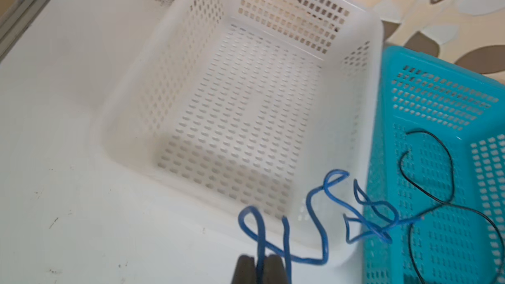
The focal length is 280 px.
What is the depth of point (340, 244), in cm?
25.4
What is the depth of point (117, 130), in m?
0.26
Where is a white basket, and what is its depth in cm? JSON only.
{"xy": [240, 107], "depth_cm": 40.5}
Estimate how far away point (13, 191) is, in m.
0.30
